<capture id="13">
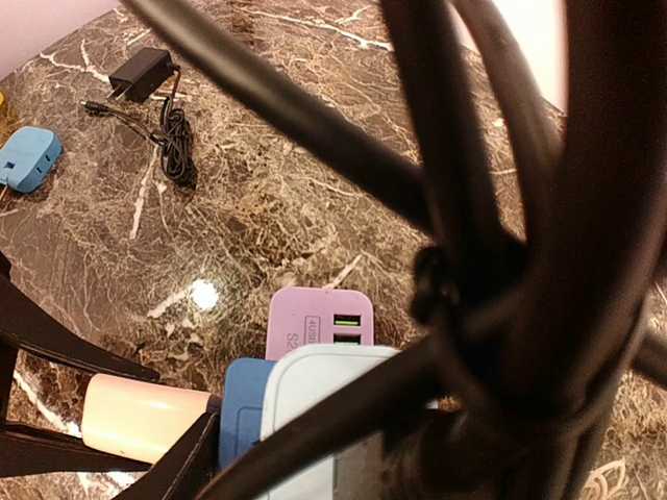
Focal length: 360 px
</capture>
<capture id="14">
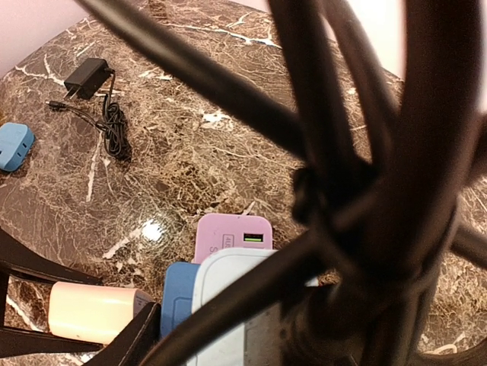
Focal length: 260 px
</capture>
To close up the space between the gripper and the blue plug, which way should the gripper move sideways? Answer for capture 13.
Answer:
left
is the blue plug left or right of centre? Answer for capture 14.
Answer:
left
